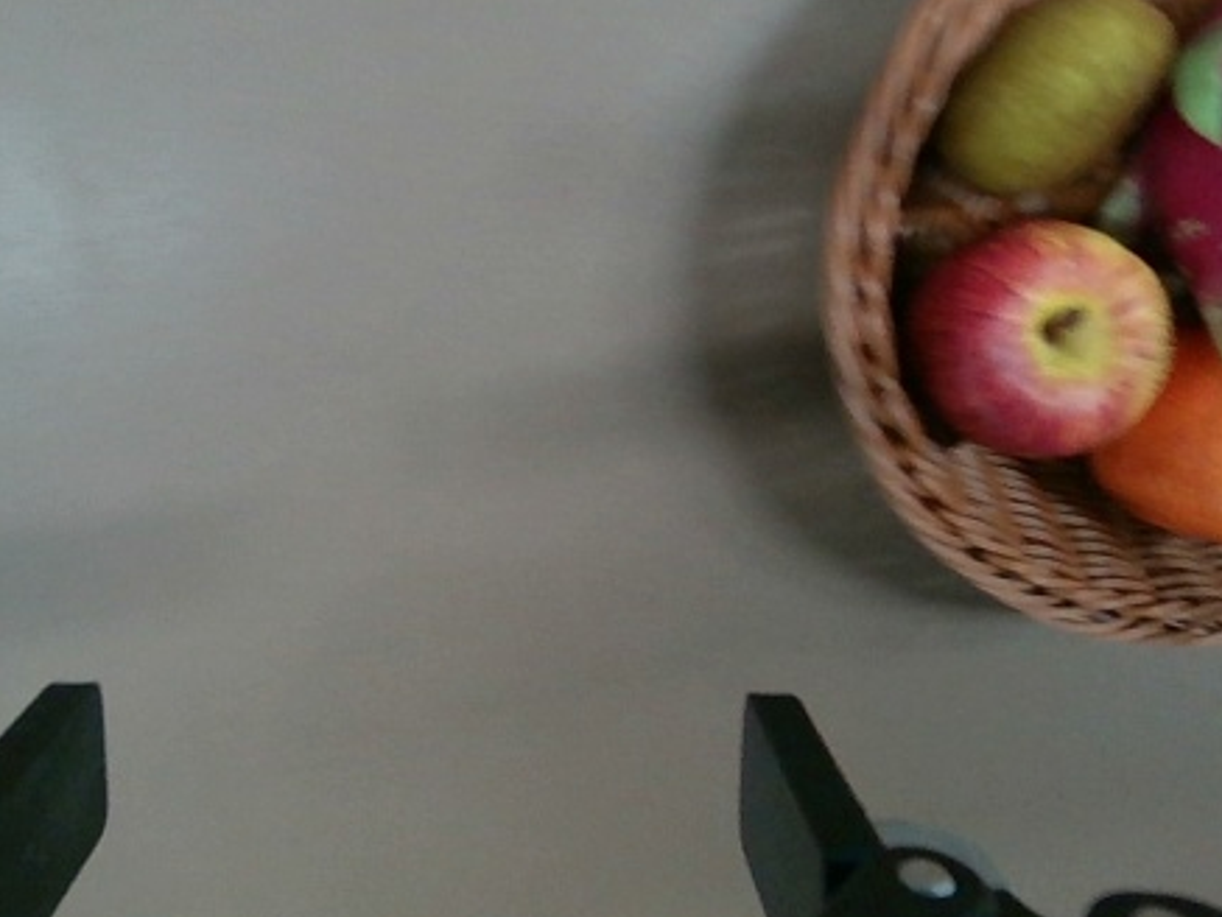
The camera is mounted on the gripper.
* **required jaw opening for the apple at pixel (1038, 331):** 7.1cm
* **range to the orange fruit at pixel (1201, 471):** 31.9cm
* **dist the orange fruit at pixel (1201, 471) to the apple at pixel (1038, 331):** 6.8cm
